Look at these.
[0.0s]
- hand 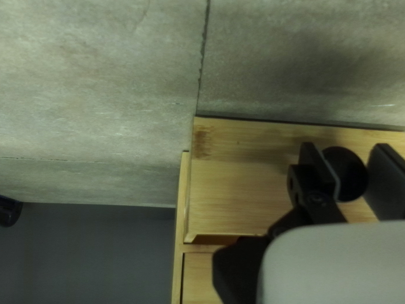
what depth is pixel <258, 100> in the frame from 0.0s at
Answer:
17.6 cm
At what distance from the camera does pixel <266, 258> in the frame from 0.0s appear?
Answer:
7.6 cm
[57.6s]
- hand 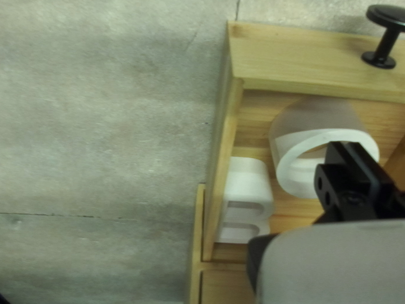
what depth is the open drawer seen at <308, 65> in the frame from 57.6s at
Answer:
14.1 cm
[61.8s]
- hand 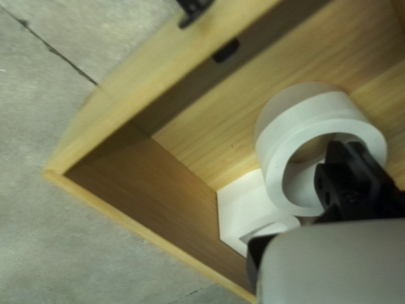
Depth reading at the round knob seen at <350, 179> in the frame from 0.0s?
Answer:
15.2 cm
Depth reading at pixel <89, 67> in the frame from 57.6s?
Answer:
20.6 cm
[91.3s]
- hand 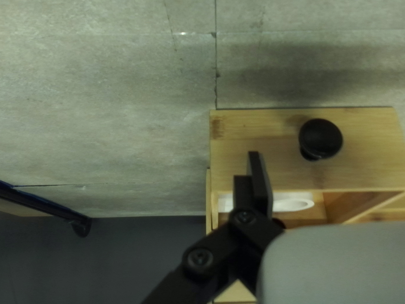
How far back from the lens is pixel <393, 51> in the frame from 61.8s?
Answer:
15.2 cm
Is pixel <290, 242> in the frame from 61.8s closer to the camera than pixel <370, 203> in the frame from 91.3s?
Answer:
yes
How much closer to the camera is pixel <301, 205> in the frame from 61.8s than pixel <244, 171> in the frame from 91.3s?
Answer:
5.6 cm
